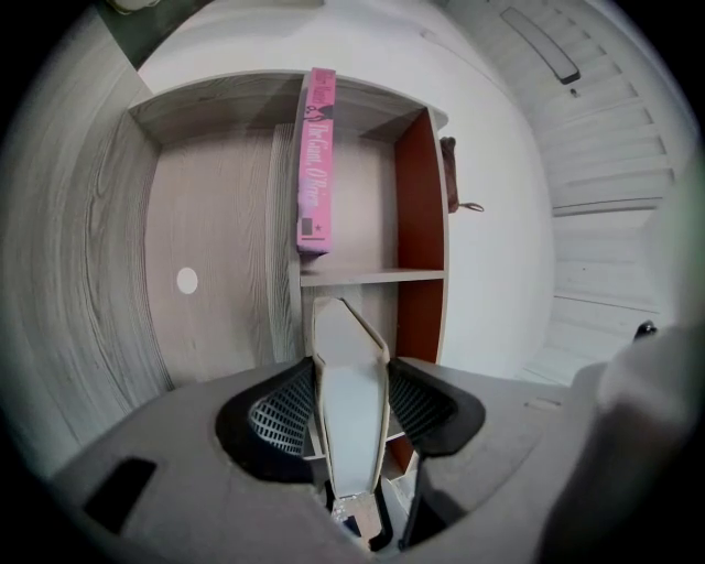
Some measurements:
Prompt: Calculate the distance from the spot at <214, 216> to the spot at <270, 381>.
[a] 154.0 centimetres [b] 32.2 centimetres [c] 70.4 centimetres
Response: [b]

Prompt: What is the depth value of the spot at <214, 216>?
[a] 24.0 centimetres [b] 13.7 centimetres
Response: [a]

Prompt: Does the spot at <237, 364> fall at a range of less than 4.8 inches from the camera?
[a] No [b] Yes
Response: [a]

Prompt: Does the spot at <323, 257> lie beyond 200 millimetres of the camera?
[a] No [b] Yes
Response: [b]

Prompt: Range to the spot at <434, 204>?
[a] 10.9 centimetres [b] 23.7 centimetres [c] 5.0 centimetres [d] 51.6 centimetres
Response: [b]

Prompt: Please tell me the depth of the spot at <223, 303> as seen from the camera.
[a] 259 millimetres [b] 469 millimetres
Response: [a]

